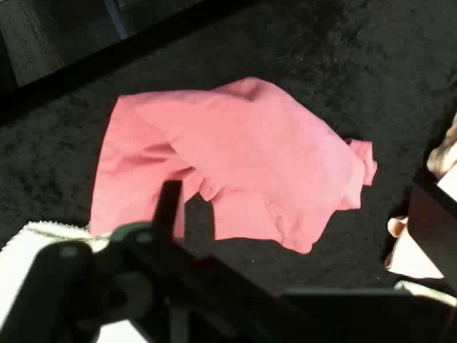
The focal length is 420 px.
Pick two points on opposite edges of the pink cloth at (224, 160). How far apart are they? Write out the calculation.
Actual size ~ 29.1 cm
Opposite edges: (101, 148), (374, 175)
Apparent size = sqrt((374 - 101)**2 + (175 - 148)**2) = 274 px
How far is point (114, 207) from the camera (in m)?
0.408
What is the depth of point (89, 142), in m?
0.405
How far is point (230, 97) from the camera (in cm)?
38.1
